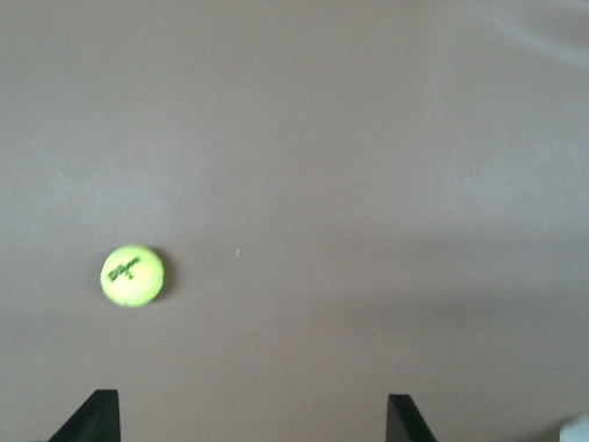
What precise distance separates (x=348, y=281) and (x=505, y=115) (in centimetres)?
27.9

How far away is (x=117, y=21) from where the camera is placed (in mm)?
546

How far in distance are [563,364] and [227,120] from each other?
0.52m

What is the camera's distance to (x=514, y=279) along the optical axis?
57.0cm

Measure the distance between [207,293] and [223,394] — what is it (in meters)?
0.13

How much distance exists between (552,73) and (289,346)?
46.3 cm

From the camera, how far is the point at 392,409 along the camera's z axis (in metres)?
0.14

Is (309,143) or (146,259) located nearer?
(146,259)

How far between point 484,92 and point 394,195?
166 mm

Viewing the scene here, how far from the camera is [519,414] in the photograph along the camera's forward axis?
572mm

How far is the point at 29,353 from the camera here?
545 millimetres

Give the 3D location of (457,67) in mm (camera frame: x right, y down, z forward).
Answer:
(197, -185, 564)

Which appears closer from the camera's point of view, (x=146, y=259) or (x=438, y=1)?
(x=146, y=259)

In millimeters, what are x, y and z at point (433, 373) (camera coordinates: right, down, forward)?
(176, 193, 566)

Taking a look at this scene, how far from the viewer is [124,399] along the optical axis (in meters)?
0.55

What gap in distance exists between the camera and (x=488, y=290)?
22.38 inches

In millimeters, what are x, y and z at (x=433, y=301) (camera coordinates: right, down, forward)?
(173, 101, 565)

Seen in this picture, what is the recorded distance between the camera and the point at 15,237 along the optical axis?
0.54m

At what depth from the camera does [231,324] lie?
55.4cm

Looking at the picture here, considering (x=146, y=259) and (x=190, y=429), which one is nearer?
(x=146, y=259)

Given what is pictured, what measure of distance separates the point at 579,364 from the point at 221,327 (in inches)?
17.99
